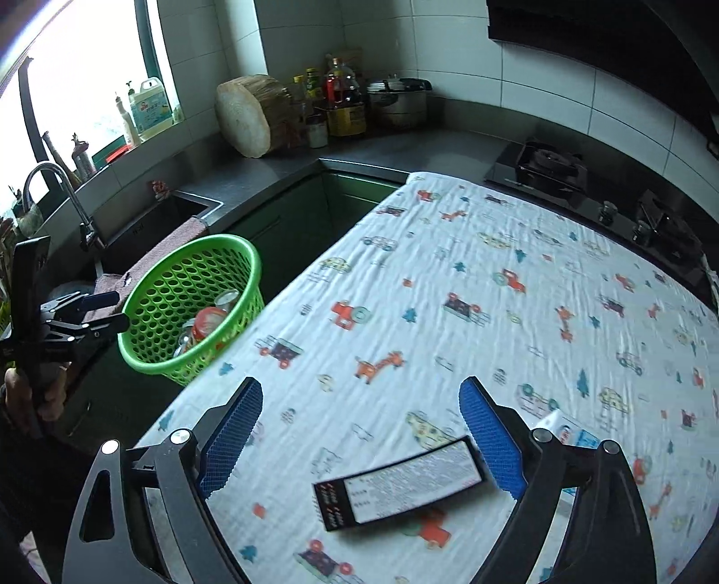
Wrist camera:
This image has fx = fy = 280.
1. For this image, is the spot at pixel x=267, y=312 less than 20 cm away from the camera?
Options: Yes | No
No
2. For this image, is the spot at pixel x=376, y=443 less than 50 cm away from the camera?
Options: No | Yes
Yes
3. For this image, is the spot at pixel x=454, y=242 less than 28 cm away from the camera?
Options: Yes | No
No
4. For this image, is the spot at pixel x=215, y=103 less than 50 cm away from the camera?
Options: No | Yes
No
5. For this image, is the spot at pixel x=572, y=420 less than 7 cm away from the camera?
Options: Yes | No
No
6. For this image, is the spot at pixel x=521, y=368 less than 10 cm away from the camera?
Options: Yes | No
No
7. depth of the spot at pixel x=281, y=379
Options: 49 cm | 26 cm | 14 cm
26 cm
